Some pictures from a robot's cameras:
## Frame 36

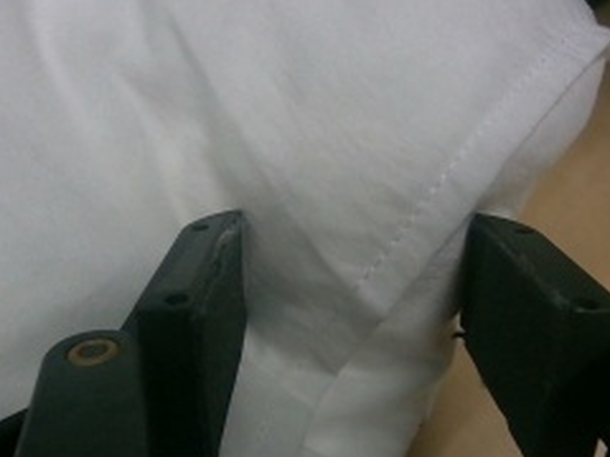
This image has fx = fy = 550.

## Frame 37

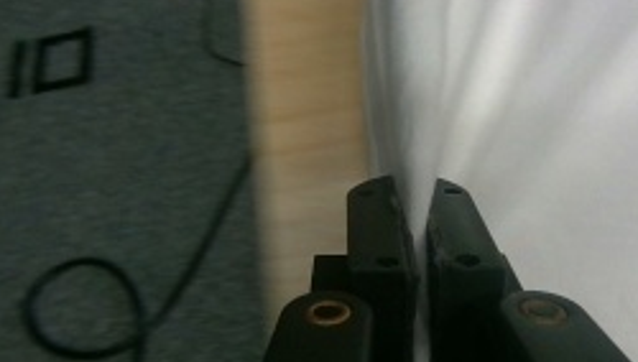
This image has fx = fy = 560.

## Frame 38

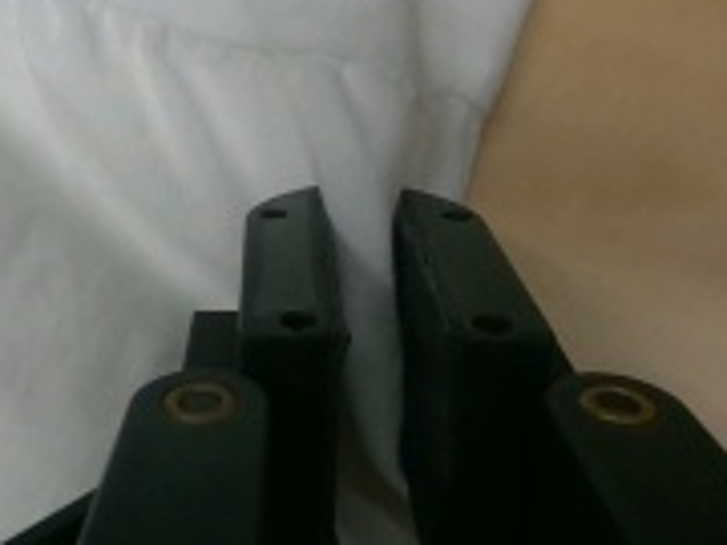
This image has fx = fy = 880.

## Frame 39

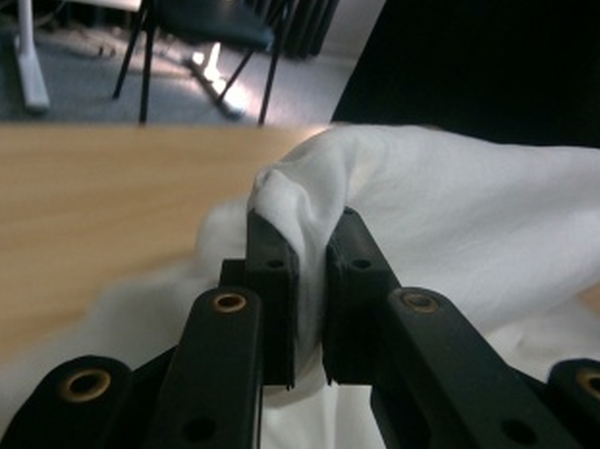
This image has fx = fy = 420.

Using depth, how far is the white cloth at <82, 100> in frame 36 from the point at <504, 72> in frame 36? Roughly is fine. 4 inches
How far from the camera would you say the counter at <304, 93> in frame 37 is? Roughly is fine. 6 inches
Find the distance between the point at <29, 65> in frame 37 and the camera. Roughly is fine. 36 inches
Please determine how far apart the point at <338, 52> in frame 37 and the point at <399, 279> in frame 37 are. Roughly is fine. 4 inches
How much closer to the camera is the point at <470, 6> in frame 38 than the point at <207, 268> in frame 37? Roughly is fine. 23 inches
